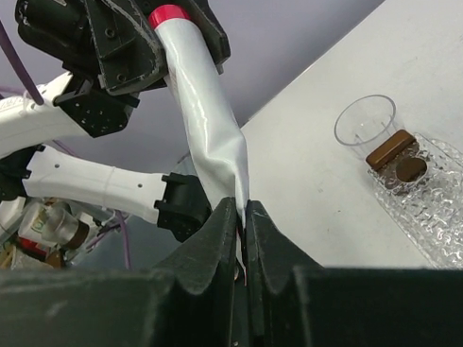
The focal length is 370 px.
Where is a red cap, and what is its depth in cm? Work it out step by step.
Pixel: (164, 12)
Endpoints: (148, 19), (184, 10)
Size in pixels = sqrt((184 - 148)**2 + (19 - 10)**2) = 37 px
Actual size ~ 2.1 cm
Distance from the camera = focal length * actual size / size in pixels = 370 * 2.1 / 37 = 21.0 cm
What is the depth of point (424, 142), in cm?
50.7
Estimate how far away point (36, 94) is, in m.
0.393
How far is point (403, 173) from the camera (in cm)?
44.3
